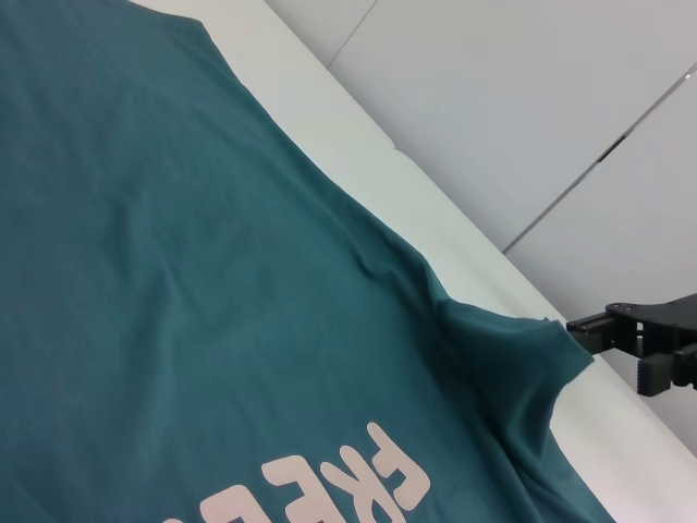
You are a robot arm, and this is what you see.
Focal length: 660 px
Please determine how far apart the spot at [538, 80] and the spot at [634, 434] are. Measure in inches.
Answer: 17.6 inches
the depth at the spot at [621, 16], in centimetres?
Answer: 80.3 centimetres
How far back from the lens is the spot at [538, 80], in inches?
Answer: 33.7 inches
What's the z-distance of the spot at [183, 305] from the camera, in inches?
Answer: 13.5 inches
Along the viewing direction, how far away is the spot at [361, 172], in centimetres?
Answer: 71.9 centimetres
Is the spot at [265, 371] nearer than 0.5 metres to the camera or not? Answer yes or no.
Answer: yes
